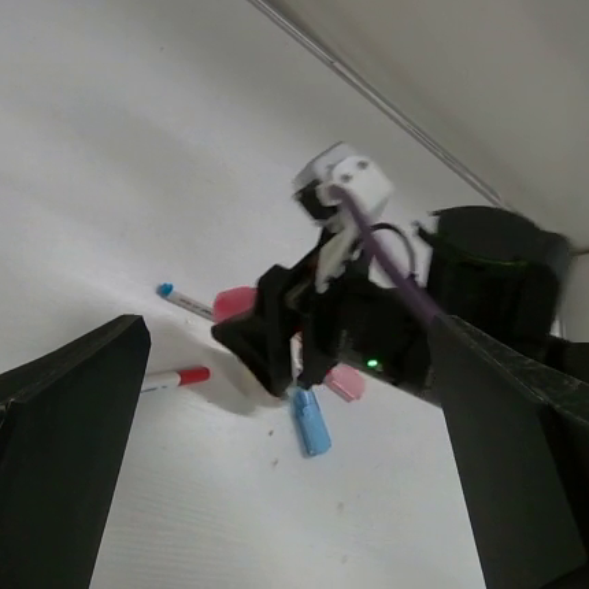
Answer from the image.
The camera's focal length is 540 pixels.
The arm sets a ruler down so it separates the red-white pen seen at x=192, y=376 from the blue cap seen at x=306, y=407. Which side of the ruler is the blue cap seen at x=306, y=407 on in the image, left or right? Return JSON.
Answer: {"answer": "right"}
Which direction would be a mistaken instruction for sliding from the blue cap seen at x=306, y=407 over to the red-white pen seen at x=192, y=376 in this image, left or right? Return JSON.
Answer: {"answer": "right"}
